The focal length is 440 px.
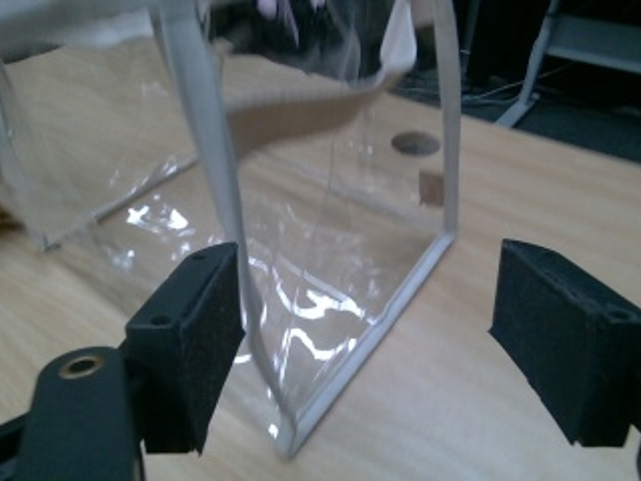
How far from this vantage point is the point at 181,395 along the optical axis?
0.07 meters

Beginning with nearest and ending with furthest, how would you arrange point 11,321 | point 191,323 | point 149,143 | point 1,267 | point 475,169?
point 191,323 < point 11,321 < point 1,267 < point 475,169 < point 149,143

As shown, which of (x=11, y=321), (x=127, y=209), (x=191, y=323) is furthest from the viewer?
(x=127, y=209)

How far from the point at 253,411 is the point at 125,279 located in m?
0.14

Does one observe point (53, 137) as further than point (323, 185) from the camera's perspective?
Yes

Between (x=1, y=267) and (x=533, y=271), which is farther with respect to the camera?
(x=1, y=267)

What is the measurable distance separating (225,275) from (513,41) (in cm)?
215.6

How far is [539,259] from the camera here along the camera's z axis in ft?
0.28

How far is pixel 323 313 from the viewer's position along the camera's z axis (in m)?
0.28

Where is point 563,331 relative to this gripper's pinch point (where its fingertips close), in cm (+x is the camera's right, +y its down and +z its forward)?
(3.0, 0.9, -3.8)

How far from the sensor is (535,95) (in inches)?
72.28

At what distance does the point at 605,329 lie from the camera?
0.211 feet

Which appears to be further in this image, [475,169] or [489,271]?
[475,169]

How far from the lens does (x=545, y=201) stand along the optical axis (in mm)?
364

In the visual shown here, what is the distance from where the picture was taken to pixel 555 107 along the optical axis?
6.054 ft

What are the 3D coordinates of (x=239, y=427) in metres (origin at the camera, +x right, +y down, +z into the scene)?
(-0.042, 0.097, 0.227)

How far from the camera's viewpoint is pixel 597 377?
67 millimetres

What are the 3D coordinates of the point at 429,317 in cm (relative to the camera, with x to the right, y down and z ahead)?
(7.0, 4.9, 27.6)

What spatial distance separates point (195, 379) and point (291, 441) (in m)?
0.17

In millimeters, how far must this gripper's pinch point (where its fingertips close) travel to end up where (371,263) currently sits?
200

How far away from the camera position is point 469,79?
6.564 feet

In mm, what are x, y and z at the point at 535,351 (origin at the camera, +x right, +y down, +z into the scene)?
(42, 22, 83)

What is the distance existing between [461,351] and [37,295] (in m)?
0.28

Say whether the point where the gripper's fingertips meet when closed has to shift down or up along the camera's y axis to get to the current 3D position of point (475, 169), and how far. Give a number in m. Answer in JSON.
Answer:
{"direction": "up", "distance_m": 0.073}

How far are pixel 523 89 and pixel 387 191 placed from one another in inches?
66.66

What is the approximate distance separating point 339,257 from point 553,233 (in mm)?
170

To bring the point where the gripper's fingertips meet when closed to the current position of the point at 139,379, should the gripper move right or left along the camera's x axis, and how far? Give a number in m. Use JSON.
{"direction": "left", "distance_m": 0.040}
